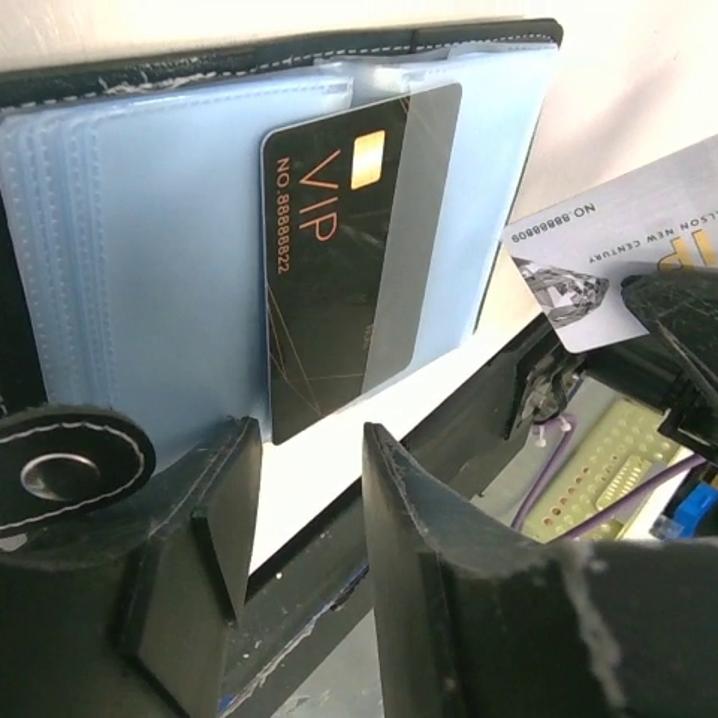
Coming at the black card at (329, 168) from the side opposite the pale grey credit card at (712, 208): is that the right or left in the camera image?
left
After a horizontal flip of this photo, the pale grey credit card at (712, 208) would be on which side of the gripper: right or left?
left
